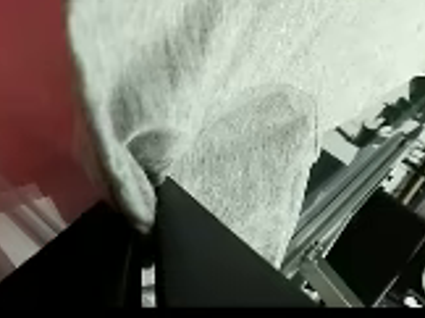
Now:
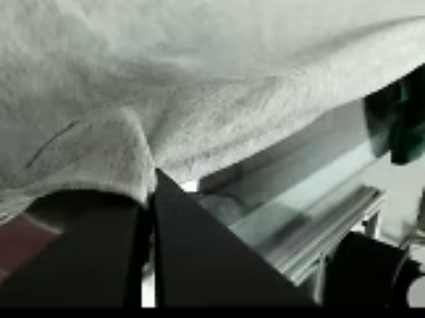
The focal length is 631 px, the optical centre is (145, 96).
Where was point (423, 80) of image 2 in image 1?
out of view
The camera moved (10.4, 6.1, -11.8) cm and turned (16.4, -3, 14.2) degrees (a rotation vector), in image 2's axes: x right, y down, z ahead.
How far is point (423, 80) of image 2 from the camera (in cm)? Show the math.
In image 1: out of view, so can't triangulate
Depth ≈ 83.5 cm
